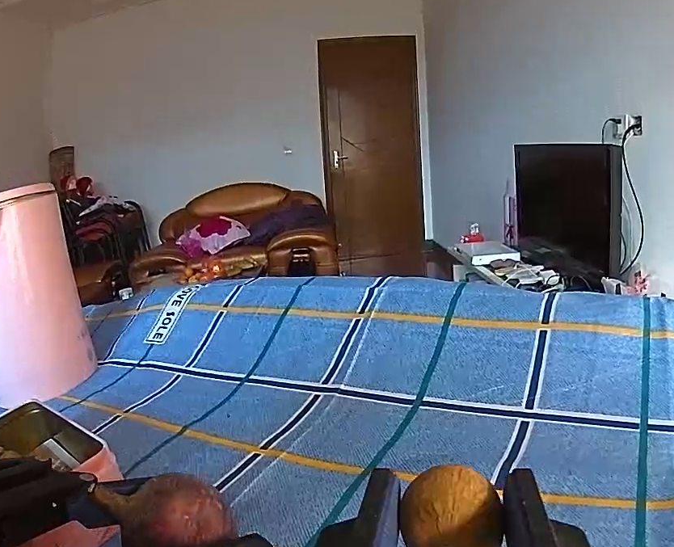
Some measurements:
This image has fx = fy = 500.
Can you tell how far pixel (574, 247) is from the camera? 163.5 cm, roughly.
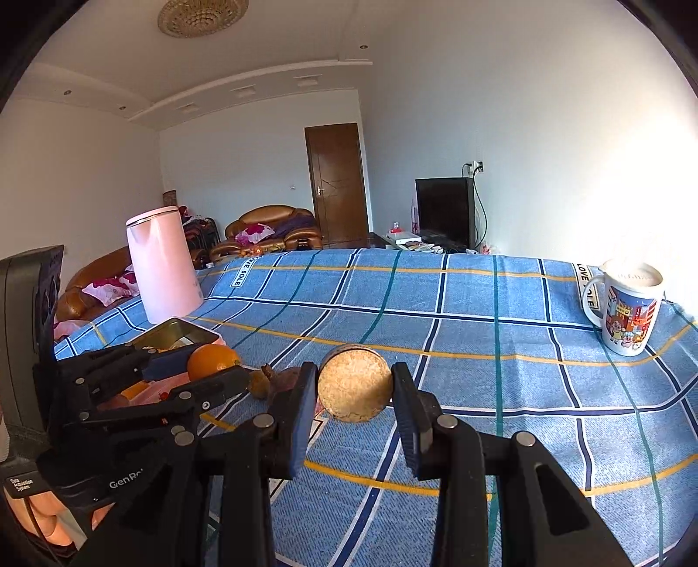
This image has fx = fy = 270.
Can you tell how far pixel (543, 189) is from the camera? 95.9 cm, roughly.
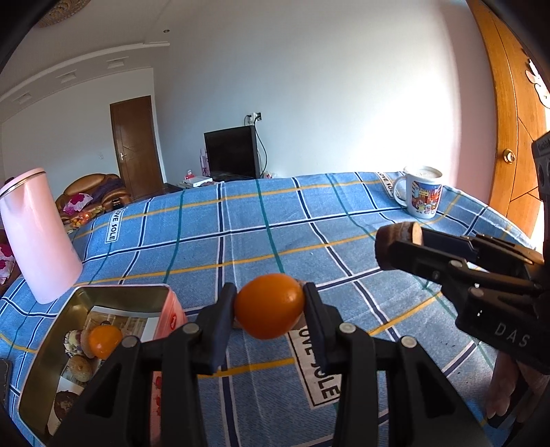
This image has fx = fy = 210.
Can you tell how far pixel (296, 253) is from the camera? 29.2 cm, roughly.
